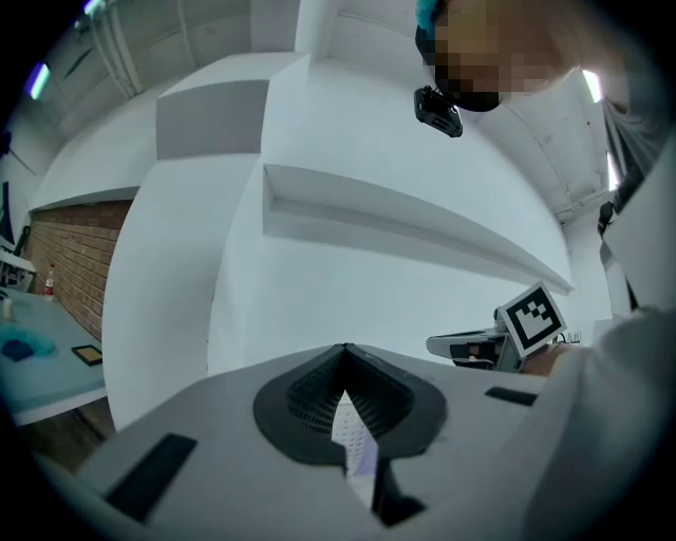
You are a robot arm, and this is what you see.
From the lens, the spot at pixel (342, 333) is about 47.2 cm away.
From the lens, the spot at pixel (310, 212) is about 54.1 cm away.
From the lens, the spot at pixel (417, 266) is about 58.7 cm away.
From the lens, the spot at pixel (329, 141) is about 43.6 cm away.
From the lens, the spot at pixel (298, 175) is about 41.7 cm away.
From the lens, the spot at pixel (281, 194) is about 50.7 cm away.
